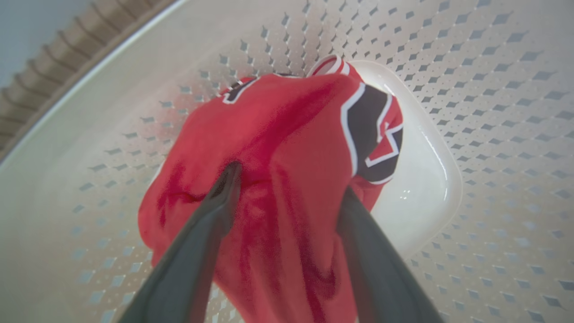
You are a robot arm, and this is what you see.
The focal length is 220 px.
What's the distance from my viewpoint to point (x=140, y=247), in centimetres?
14.6 centimetres.
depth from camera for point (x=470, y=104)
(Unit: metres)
0.179 metres.
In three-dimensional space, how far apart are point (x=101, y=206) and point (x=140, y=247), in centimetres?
3.8 centimetres.
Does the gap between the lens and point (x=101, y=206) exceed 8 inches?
No.
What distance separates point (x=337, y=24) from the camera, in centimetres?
14.0 centimetres.
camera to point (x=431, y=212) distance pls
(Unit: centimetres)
22.0 centimetres.
